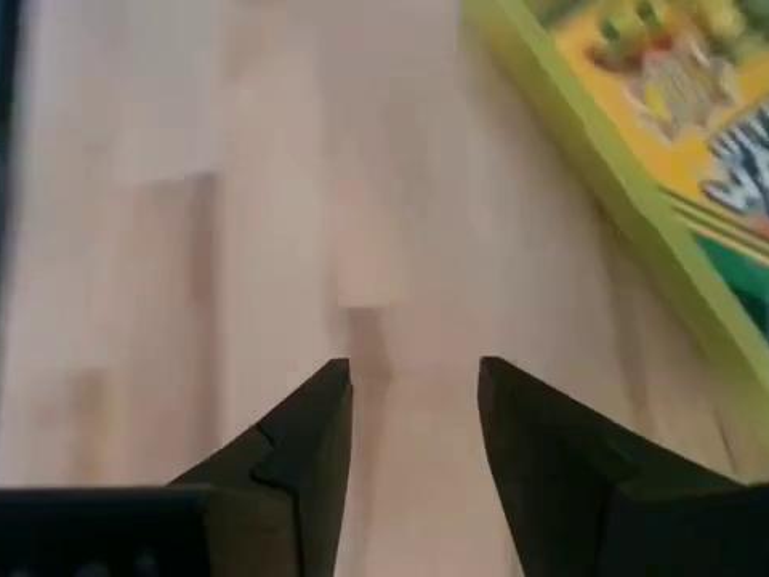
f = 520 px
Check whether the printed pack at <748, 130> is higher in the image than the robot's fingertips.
Yes.

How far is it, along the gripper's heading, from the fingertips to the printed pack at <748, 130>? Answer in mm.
The printed pack at <748, 130> is 59 millimeters ahead.

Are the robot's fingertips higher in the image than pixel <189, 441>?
Yes.

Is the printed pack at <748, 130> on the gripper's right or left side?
I'm going with right.

